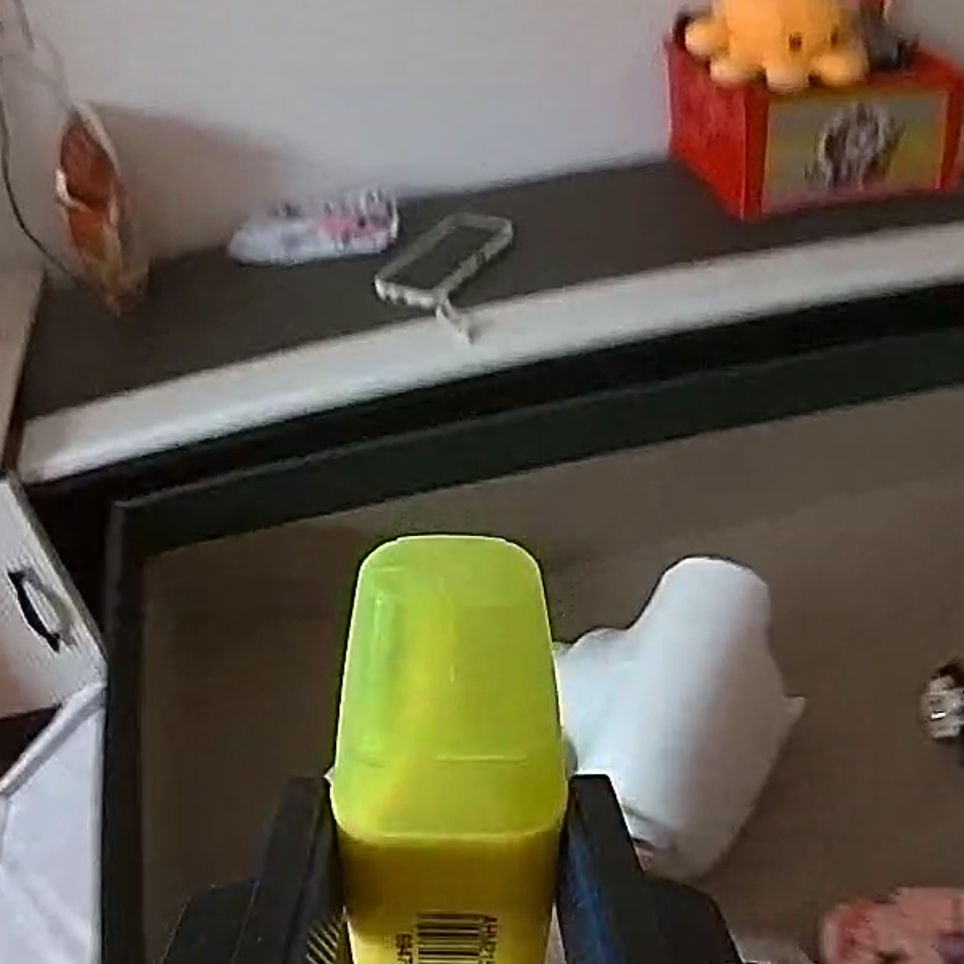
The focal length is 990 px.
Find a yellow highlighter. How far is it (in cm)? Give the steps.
Location: (448, 782)
Endpoints: (337, 834), (559, 834)
Size in pixels = 559 - 337 = 222 px
Actual size: about 2.4 cm
Depth = focal length * actual size / size in pixels = 990 * 2.4 / 222 = 10.7 cm
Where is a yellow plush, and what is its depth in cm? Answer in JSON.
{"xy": [779, 26], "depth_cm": 88.6}
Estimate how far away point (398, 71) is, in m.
1.031
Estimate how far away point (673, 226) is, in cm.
101.9
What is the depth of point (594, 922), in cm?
8.7
